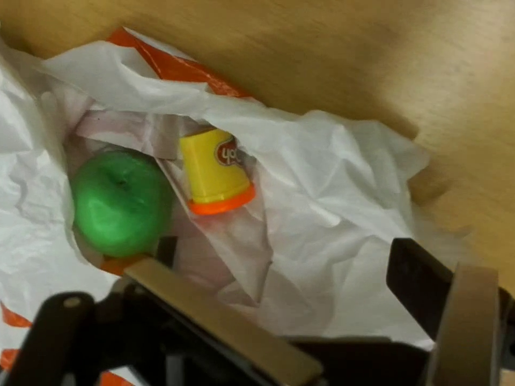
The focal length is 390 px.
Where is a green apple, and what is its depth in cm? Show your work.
Location: (120, 201)
Opposite edges: (119, 146), (128, 260)
Size in the image = √((128 − 119)² + (260 − 146)²) = 114 px
Actual size ≈ 8.7 cm
Depth = focal length × actual size / size in the image = 390 × 8.7 / 114 = 29.8 cm
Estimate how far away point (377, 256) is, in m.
0.236
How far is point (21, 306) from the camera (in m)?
0.282
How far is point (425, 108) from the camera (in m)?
0.251
